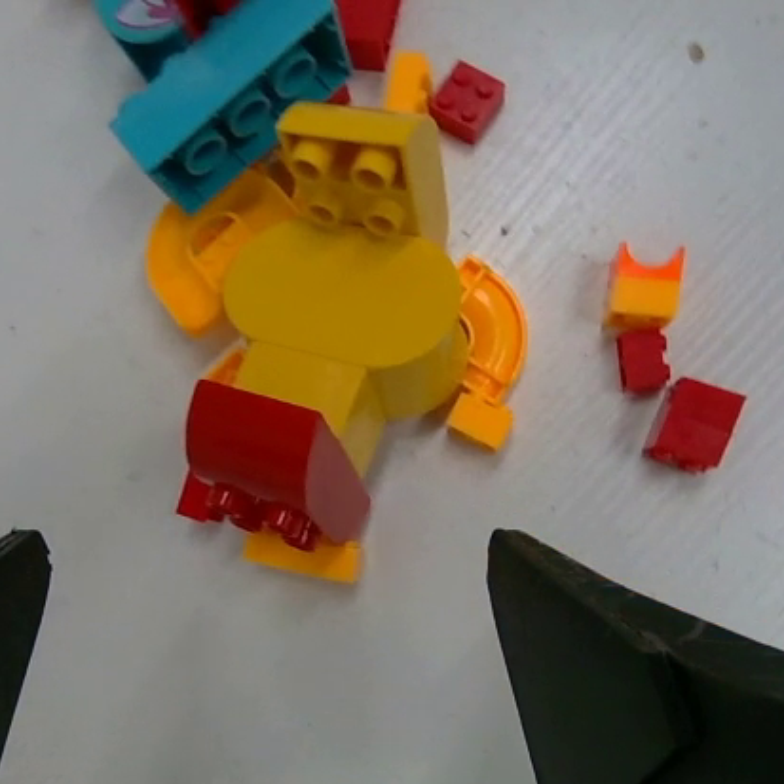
<question>With the small red plastic brick seen at <467, 99> as reference, answer right or left: where is the small red block seen at <646, 371> in the image?</question>
<answer>Right.</answer>
<question>Would the fingertips overshoot the level of the small red block seen at <646, 371> were the gripper moved 100mm forward along its axis?</question>
<answer>Yes.</answer>
<question>For moving the small red plastic brick seen at <467, 99> to the small red block seen at <646, 371>, state the direction in the image: up or down.</question>
<answer>Down.</answer>
